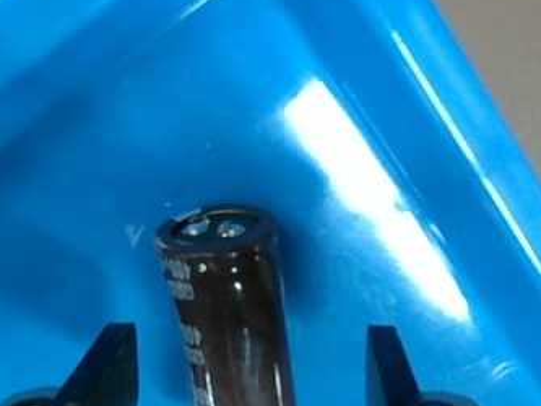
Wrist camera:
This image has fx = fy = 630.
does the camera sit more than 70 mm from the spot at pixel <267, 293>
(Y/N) Y
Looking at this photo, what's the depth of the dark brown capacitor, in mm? 148
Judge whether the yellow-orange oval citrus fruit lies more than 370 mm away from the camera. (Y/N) yellow-orange oval citrus fruit not visible
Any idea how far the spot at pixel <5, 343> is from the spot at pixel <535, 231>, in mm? 136
